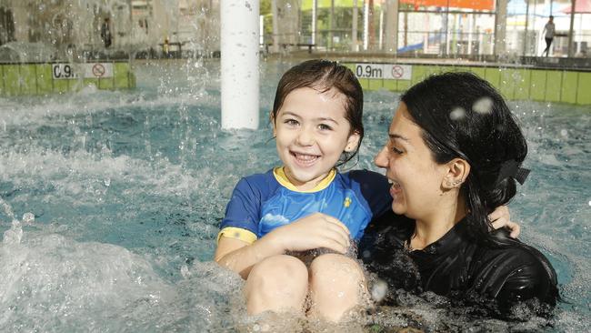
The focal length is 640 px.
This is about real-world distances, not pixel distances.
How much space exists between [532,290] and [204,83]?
12.0m

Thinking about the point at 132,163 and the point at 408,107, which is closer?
the point at 408,107

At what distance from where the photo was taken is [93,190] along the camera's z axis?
4.56 meters

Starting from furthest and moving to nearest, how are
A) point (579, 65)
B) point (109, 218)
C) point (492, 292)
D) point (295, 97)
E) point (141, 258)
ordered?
point (579, 65) > point (109, 218) > point (141, 258) > point (295, 97) > point (492, 292)

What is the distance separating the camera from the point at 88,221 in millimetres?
3830

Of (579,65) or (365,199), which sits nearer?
(365,199)

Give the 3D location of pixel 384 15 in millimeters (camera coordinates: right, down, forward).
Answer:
(3029, -5172, 21797)

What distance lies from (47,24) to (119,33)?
221 centimetres

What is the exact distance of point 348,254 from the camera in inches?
86.0

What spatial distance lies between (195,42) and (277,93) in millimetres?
20090

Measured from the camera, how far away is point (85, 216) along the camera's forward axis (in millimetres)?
3928

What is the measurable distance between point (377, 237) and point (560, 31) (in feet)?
63.2

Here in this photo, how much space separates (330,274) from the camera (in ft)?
6.25

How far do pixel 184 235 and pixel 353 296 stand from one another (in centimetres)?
190

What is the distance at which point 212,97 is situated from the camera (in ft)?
34.4

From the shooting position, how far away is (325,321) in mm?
1878

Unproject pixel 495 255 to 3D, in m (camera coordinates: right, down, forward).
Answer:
(0.59, 0.26, 1.87)

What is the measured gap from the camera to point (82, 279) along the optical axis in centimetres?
249

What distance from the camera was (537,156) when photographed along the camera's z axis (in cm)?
612

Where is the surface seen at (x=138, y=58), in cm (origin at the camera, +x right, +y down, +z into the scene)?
(-431, -296, 1755)

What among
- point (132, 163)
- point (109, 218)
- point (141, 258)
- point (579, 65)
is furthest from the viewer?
point (579, 65)

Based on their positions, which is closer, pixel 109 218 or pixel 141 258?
pixel 141 258

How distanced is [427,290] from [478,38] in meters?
20.2
